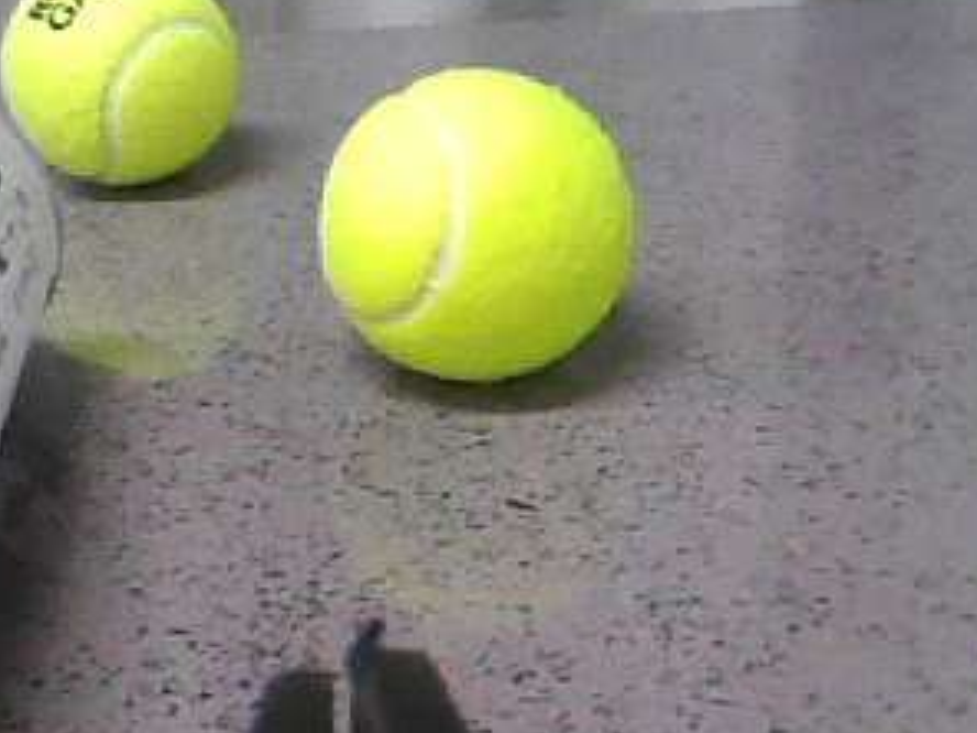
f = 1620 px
Please work out how wide the tennis ball seen at (476, 209) is.
approximately 2.6 inches

